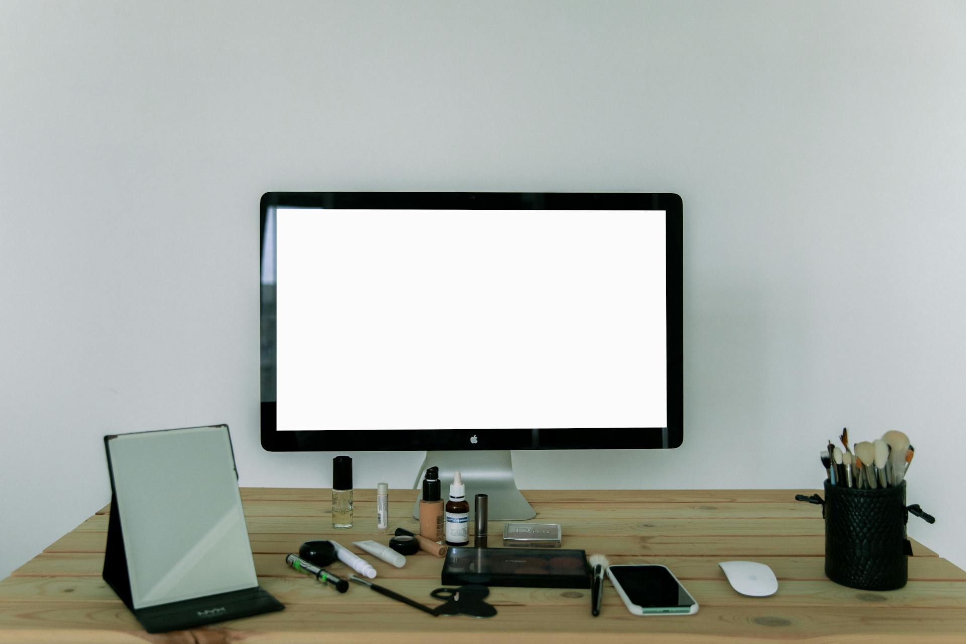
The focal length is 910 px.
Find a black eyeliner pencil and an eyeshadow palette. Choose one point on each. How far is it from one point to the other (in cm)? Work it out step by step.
Black eyeliner pencil: pixel (393, 595), depth ≈ 100.2 cm
Eyeshadow palette: pixel (516, 567), depth ≈ 106.5 cm
Offset across the image ≈ 13.8 cm
Depth offset = 106.5 − 100.2 = 6.3 cm
Distance = √(offset across the image² + depth offset²) = √(13.8² + 6.3²) = 15.2 cm
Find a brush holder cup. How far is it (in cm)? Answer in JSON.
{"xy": [867, 535], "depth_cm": 102.8}
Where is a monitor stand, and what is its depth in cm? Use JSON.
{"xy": [479, 482], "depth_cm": 133.9}
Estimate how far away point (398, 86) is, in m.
1.477
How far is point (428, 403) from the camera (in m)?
1.284
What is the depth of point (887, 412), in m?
1.490
